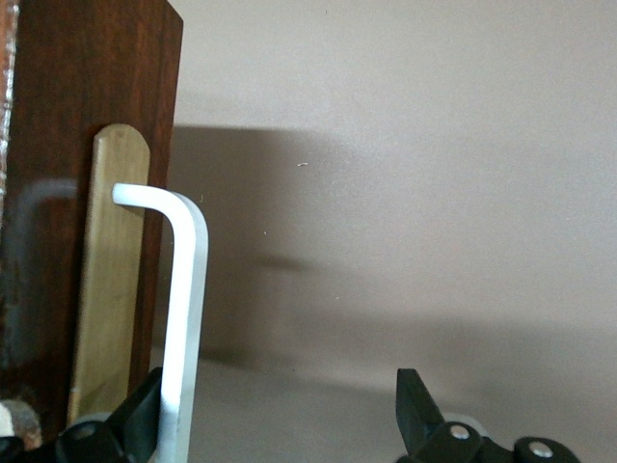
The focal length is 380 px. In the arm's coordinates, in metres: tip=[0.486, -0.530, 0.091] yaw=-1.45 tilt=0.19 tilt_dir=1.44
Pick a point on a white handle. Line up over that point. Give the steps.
White handle: pixel (185, 216)
Going straight down, the gripper lands at: (323, 318)
Error right in the image ≈ -0.025 m
Error up in the image ≈ 0.071 m
Image right, in the arm's axes = (cos(yaw), sin(yaw)) = (cos(-1.45), sin(-1.45)) = (0.121, -0.993)
Image up, in the arm's axes = (-sin(yaw), cos(yaw)) = (0.993, 0.121)
Move = error right * image right + error up * image up = -0.025 * (0.121, -0.993) + 0.071 * (0.993, 0.121) = (0.067, 0.033) m
Goal = tip + move = (0.486, -0.530) + (0.067, 0.033) = (0.553, -0.497) m
Distance to move = sqrt(0.067^2 + 0.033^2) = 0.075 m
Lined up before moving (within 0.02 m)? 0.075 >= 0.02, so no
